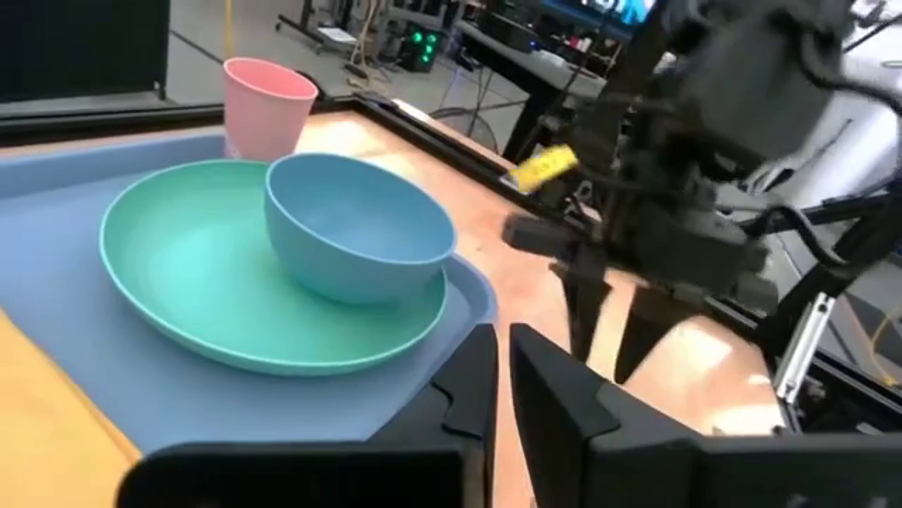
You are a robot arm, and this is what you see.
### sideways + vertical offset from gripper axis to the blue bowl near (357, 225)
Left: 9.8 cm, down: 5.5 cm.

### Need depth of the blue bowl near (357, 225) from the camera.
About 40.5 cm.

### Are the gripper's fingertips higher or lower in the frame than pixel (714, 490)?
Higher.

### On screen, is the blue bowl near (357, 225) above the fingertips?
Yes.

